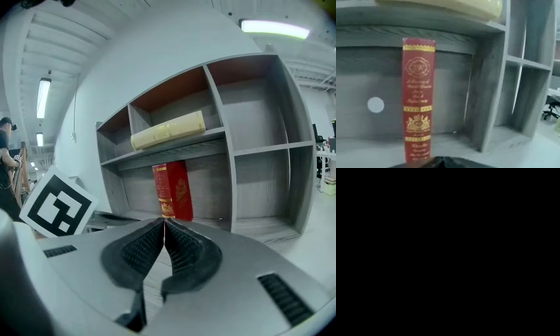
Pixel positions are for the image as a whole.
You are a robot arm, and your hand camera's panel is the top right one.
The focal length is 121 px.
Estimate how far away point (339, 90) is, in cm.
27.7
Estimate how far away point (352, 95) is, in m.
0.294
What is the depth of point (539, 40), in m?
0.369
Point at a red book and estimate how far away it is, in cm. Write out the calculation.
Position in the image: (417, 100)
Opposite edges: (401, 100), (432, 101)
Span in the image = sqrt((432 - 401)^2 + (101 - 100)^2) = 31 px
True span ≈ 5.0 cm
Depth = focal length * true span / span in the image = 121 * 5.0 / 31 = 19.5 cm
